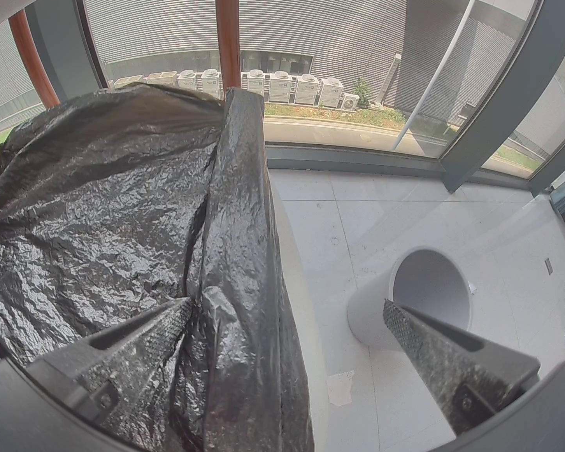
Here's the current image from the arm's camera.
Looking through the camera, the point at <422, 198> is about 74.7 centimeters away.
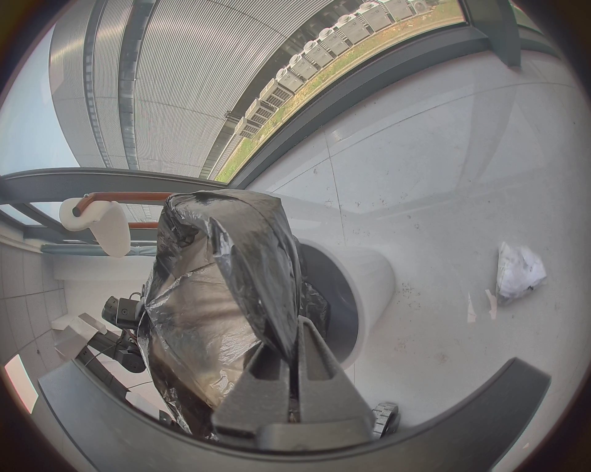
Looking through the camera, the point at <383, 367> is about 32.3 centimeters away.
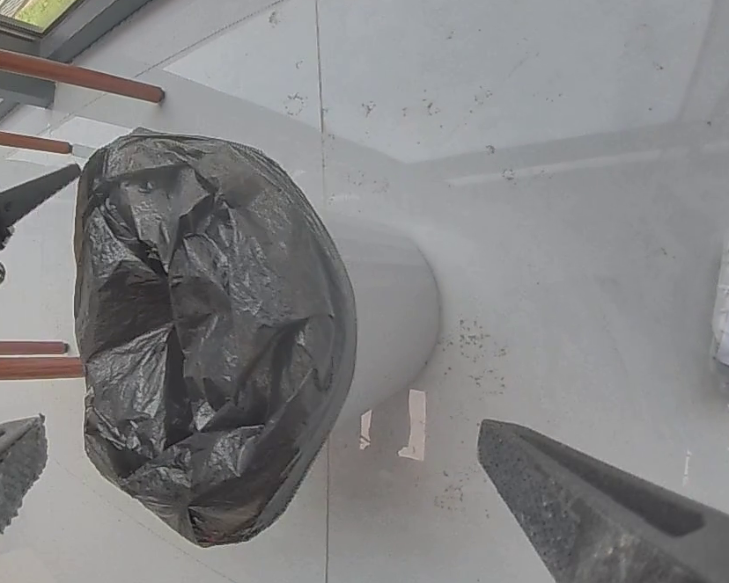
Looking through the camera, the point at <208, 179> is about 21.7 centimeters away.
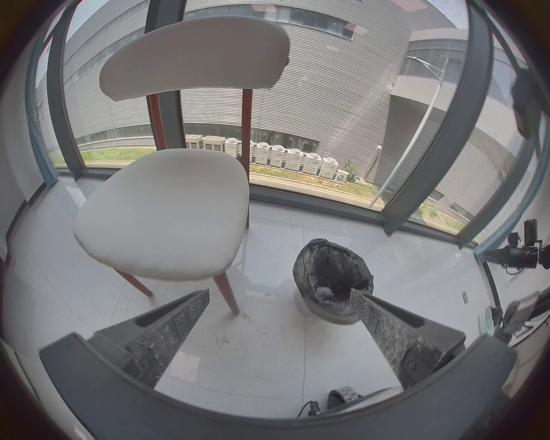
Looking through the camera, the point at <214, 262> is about 19.0 centimeters away.
